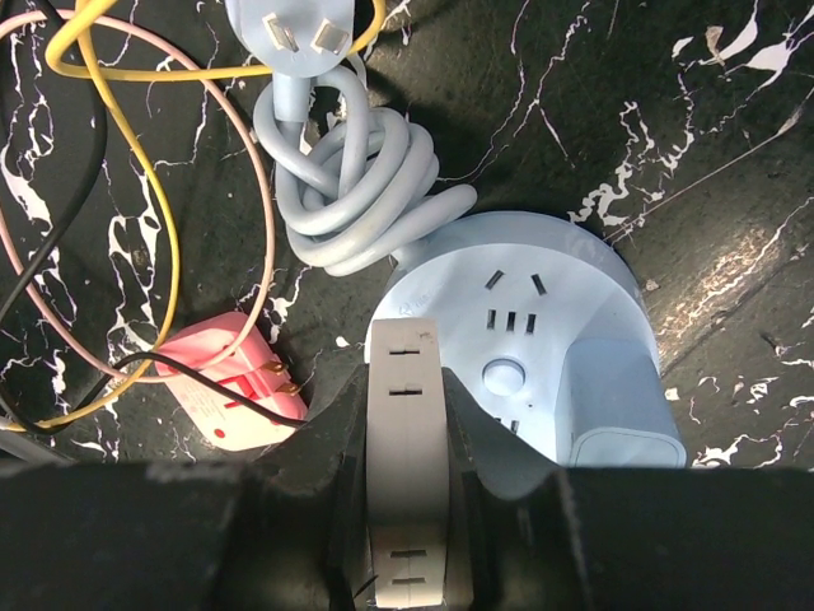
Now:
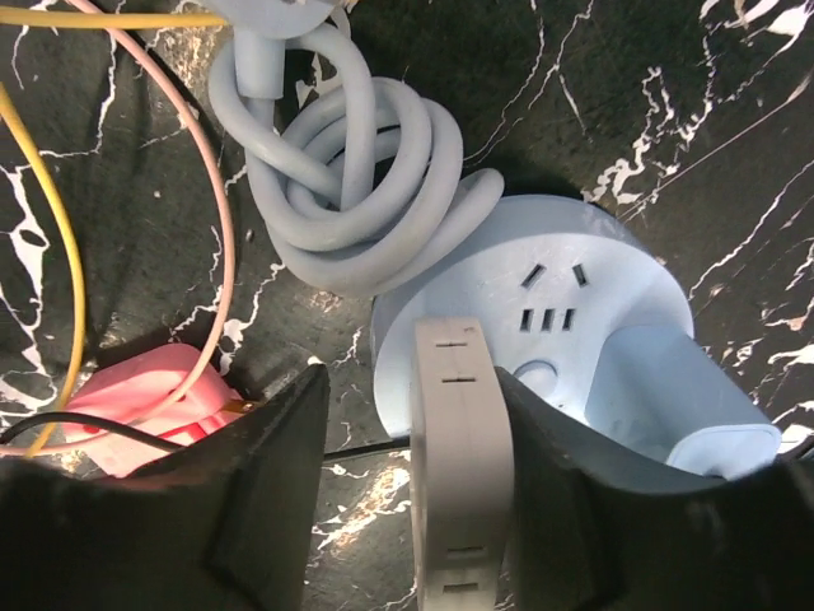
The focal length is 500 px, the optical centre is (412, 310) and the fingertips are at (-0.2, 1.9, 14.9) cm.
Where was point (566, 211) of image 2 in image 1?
[541, 227]
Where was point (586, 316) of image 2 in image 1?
[547, 323]
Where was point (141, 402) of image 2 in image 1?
[205, 353]
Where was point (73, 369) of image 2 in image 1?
[166, 322]
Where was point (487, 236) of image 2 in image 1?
[457, 241]
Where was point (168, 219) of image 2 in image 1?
[237, 214]
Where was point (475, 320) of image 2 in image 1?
[431, 324]
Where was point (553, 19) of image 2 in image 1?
[532, 61]
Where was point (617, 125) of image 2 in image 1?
[598, 152]
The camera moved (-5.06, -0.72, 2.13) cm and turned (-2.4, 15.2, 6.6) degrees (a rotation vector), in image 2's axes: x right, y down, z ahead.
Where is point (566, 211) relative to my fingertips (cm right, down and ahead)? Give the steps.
Match in image 1: (541, 227)
Lens distortion: small
With the camera's turn undone = (541, 227) rotated by (2.4, -15.2, -6.6) degrees = (395, 202)
Shift in x = 395 - 566 = -171 px
Pixels from centre = 395 - 412 = -17 px
Depth = (focal length · move right - pixels from centre · move ahead) / shift = (500 · (-5.06) - (-17) · 2.13) / (-171) = (-2530 - (-36.21)) / (-171) = -2493.79 / (-171) = 14.6 cm
Right of the camera = (x - centre x) · depth / focal length = (566 - 412) · 14.6 / 500 = 4.5 cm
Down from the camera = (y - centre y) · depth / focal length = (211 - 310) · 14.6 / 500 = -2.9 cm
Offset = (right, down, depth) - fingertips = (4.5, -2.9, 14.6) - (-0.2, 1.9, 14.9) = (4.7, -4.8, -0.3) cm
Would closing now pinch that exact spot? no
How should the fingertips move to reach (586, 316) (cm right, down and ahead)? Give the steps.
Match in image 1: (547, 323)
Lens distortion: small
With the camera's turn undone = (547, 323) rotated by (2.4, -15.2, -6.6) degrees = (411, 294)
Shift in x = 411 - 586 = -175 px
Pixels from centre = 411 - 412 = -1 px
Depth = (focal length · move right - pixels from centre · move ahead) / shift = (500 · (-5.06) - (-1) · 2.13) / (-175) = (-2530 - (-2.13)) / (-175) = -2527.87 / (-175) = 14.4 cm
Right of the camera = (x - centre x) · depth / focal length = (586 - 412) · 14.4 / 500 = 5.0 cm
Down from the camera = (y - centre y) · depth / focal length = (316 - 310) · 14.4 / 500 = 0.2 cm
Offset = (right, down, depth) - fingertips = (5.0, 0.2, 14.4) - (-0.2, 1.9, 14.9) = (5.2, -1.7, -0.5) cm
Would closing now pinch that exact spot? no
